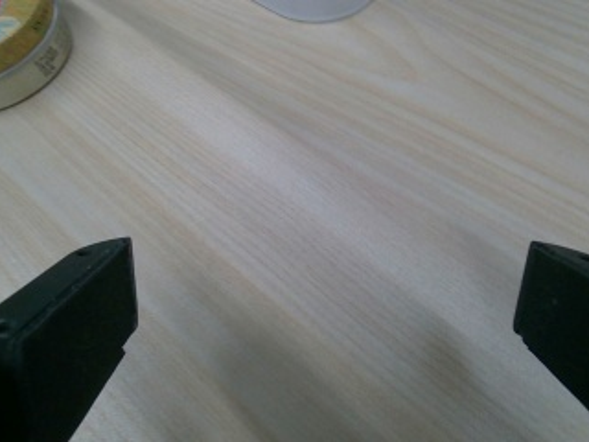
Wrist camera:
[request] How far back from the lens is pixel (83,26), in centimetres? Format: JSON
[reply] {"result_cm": 17.9}
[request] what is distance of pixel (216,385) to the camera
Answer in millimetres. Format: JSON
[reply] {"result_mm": 114}
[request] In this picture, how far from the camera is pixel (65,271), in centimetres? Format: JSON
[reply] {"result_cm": 6.9}
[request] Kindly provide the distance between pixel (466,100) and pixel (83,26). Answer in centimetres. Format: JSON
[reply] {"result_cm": 17.0}
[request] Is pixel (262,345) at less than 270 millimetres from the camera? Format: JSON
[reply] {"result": true}
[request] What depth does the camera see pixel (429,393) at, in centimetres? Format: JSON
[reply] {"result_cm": 11.2}
